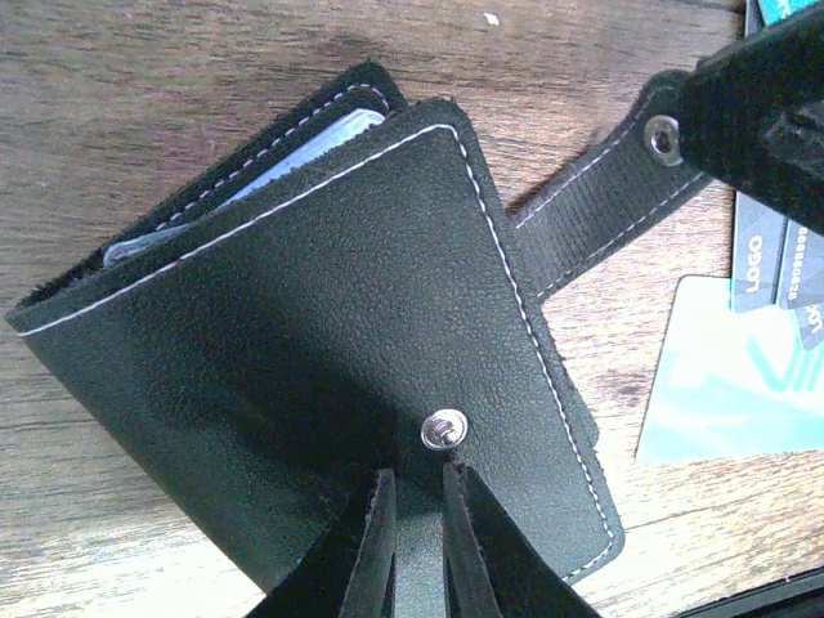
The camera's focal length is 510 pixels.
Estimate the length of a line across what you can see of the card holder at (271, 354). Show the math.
Actual span ≈ 7.1 cm
Edges: (192, 517), (528, 281)
Span in pixels = √((528 - 192)² + (517 - 281)²) = 411 px
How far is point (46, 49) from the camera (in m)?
0.076
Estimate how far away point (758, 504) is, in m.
0.166
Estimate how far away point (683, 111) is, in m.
0.081
